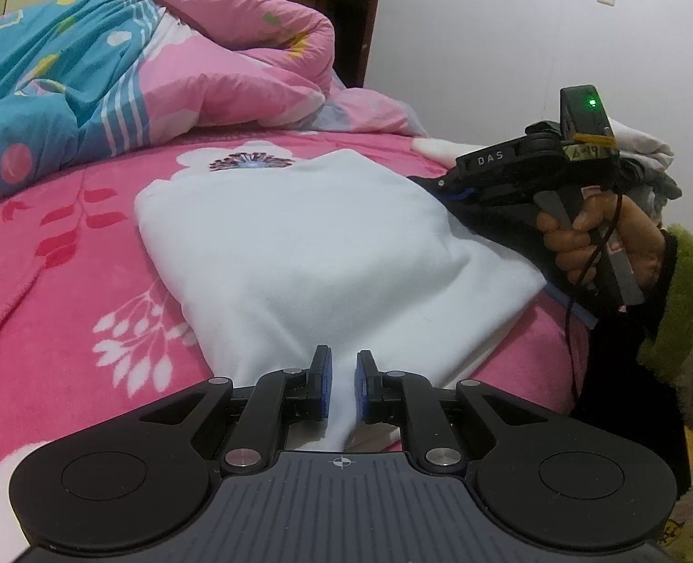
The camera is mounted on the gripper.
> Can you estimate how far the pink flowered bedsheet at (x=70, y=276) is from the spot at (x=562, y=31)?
69.9 inches.
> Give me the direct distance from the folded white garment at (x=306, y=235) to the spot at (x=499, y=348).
5.6 inches.
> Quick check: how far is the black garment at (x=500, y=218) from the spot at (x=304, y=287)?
8.6 inches.
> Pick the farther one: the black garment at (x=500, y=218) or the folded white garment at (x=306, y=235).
The black garment.
